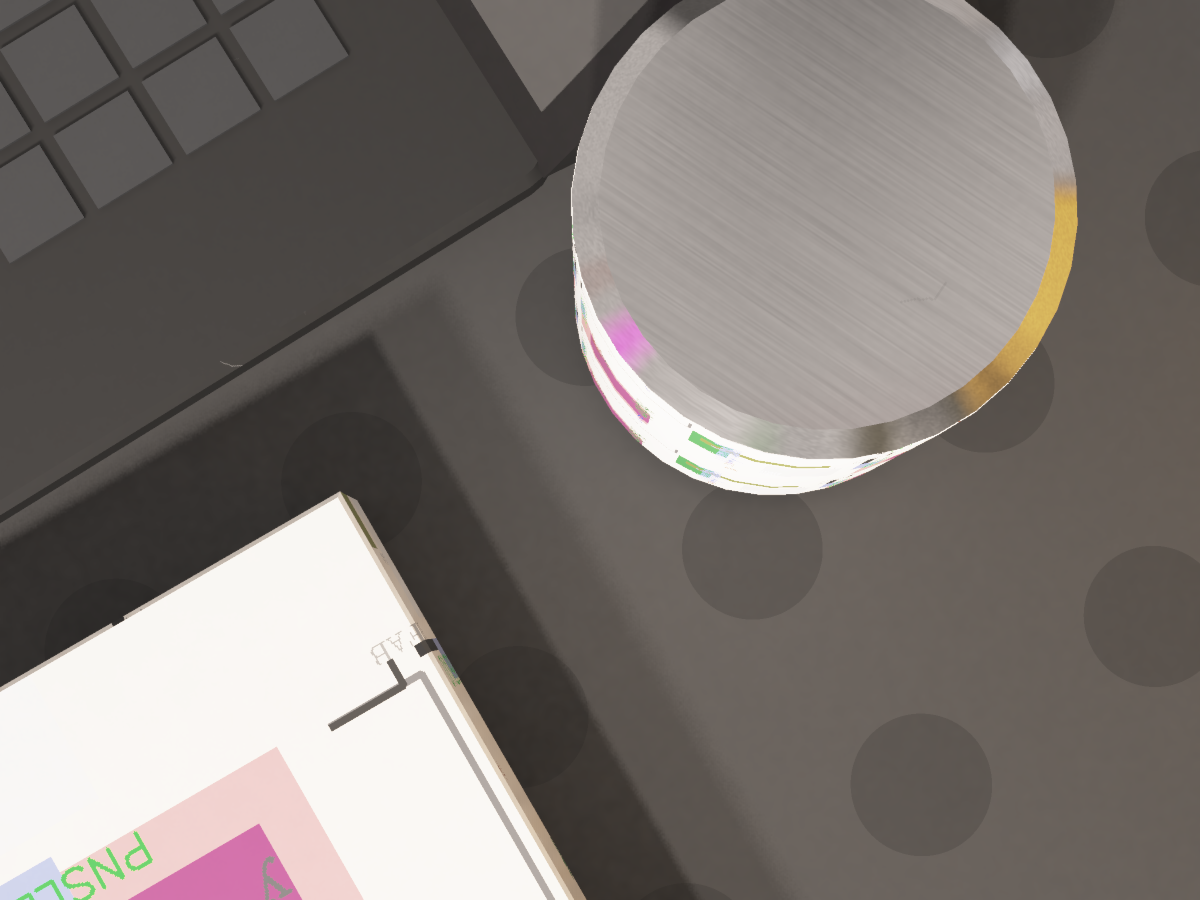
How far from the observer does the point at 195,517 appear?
46.3cm

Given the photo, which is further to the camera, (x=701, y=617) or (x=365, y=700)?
(x=701, y=617)

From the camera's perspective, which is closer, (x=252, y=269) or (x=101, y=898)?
(x=101, y=898)

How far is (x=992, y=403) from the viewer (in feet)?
1.526

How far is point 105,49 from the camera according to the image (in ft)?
1.499

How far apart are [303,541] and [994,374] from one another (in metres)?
0.133

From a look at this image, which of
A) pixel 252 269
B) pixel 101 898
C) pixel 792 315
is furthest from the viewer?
pixel 252 269

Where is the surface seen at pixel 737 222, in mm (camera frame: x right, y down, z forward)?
(20, -33, 356)

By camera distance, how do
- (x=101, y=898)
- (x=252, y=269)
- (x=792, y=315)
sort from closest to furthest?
(x=792, y=315) → (x=101, y=898) → (x=252, y=269)

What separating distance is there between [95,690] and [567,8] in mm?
144

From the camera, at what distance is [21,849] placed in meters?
0.425

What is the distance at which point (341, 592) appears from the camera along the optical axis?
0.428 metres

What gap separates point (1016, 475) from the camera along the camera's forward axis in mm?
464

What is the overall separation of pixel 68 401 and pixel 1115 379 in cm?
19.5

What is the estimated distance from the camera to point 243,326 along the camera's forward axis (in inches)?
17.85

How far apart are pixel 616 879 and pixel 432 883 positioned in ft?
0.154

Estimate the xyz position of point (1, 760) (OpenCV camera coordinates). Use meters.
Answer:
(-0.103, 0.054, 0.426)

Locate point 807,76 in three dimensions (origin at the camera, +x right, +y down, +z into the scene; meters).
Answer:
(0.030, -0.054, 0.358)

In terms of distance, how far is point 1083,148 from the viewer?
0.469 meters

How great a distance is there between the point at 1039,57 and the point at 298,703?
0.608ft

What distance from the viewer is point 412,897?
1.394ft

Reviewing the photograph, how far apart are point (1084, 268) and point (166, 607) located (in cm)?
18.2
